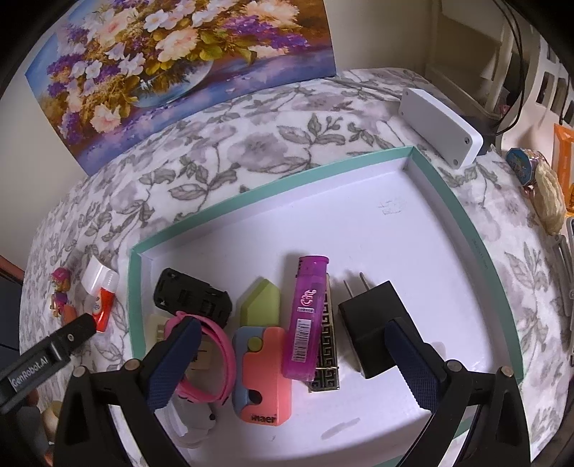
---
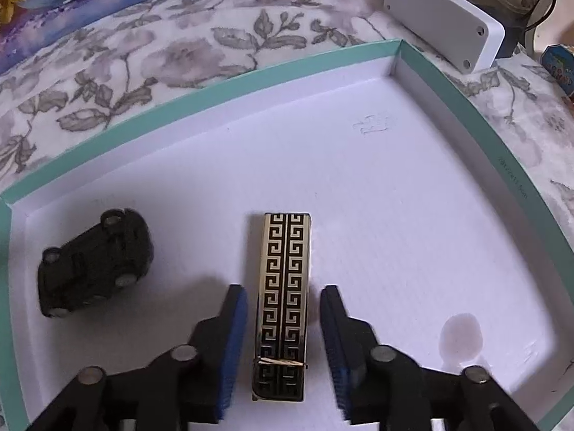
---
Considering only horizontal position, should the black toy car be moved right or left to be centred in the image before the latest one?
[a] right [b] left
a
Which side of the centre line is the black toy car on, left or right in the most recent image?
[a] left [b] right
a
